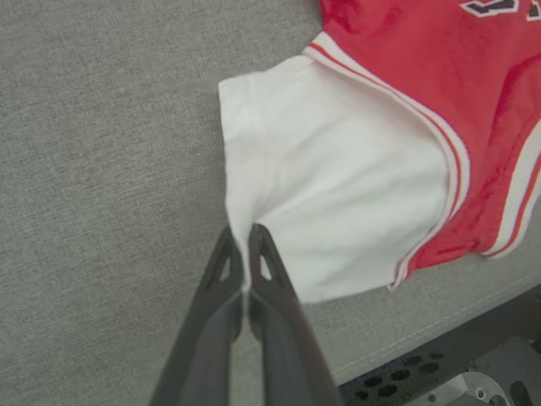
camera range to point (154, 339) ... 16.3 cm
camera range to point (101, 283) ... 15.7 cm
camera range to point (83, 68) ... 16.3 cm
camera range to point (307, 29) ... 19.3 cm
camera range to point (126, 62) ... 16.8 cm
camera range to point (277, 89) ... 17.1 cm
